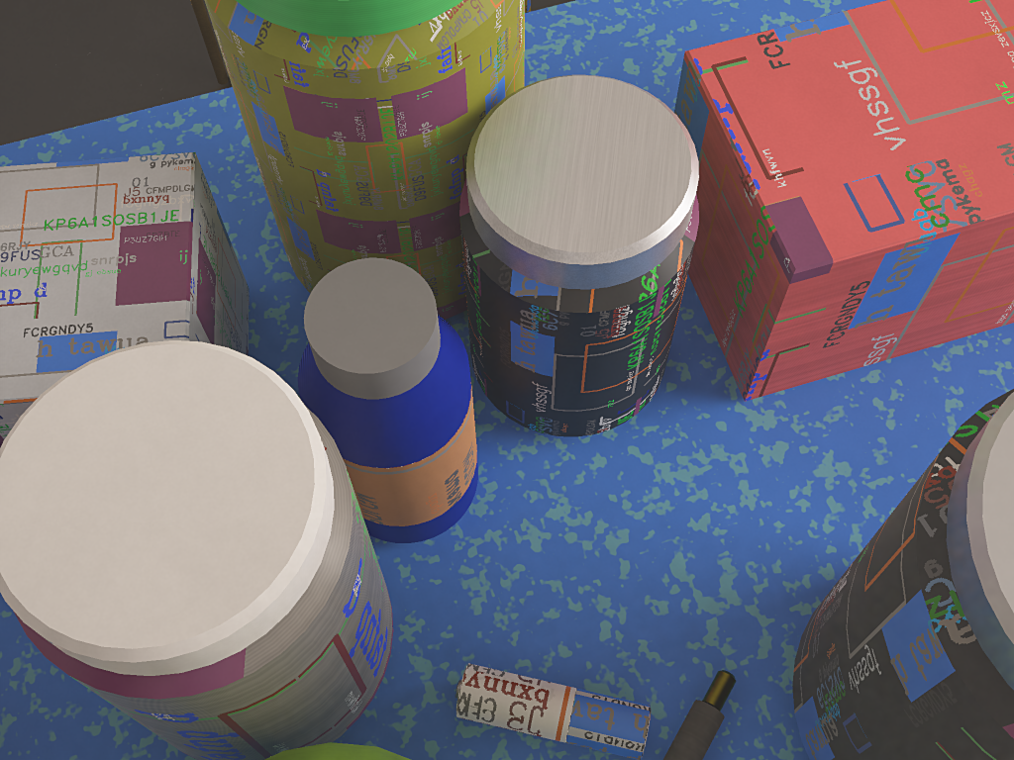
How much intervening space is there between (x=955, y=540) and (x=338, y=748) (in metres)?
0.142

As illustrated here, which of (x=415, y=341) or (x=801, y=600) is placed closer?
(x=415, y=341)

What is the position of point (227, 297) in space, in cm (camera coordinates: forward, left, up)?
(35.2, 8.1, 2.4)

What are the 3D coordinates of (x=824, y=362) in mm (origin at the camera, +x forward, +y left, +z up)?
(361, -94, 5)

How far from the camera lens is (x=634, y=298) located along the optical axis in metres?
0.293

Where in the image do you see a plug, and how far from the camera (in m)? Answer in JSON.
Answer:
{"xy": [702, 720], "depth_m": 0.319}

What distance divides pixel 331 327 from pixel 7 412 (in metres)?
0.088

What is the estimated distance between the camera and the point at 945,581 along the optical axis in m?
0.217

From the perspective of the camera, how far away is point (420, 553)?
349 mm

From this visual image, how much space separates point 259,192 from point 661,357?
0.152m

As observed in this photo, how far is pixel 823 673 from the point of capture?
0.292 meters

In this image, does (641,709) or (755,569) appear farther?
(755,569)

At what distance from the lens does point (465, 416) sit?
30.5cm

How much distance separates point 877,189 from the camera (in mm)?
312

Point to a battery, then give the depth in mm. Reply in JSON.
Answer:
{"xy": [553, 711], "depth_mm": 315}

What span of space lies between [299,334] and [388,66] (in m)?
0.131

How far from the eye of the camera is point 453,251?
0.345 metres

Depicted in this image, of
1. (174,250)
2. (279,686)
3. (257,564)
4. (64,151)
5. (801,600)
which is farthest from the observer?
(64,151)

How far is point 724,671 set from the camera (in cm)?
32.7
